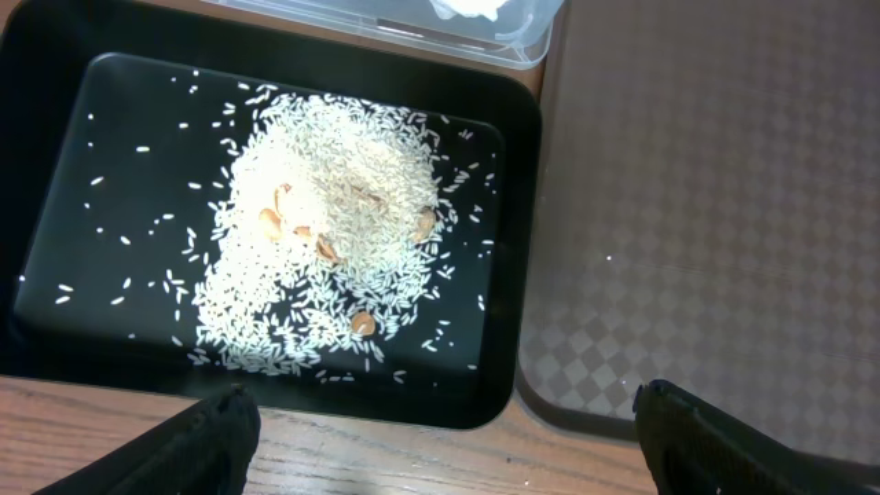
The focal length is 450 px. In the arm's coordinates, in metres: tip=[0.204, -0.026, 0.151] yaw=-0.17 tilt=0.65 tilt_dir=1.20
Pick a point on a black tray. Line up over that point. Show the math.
Black tray: at (96, 54)
Where the gripper would land: (399, 358)
Gap right in the image: about -0.175 m
Gap up in the image: about 0.168 m
Image right, in the arm's axes = (cos(yaw), sin(yaw)) = (cos(-0.17), sin(-0.17)) = (0.986, -0.169)
Image up, in the arm's axes = (-sin(yaw), cos(yaw)) = (0.169, 0.986)
Move = gap right * image right + gap up * image up = -0.175 * (0.986, -0.169) + 0.168 * (0.169, 0.986) = (-0.144, 0.195) m
New position = tip + move = (0.204, -0.026) + (-0.144, 0.195) = (0.060, 0.169) m
Length of the move = sqrt((-0.144)^2 + 0.195^2) = 0.242 m
Lined up before moving (within 0.02 m)? 0.242 >= 0.02, so no
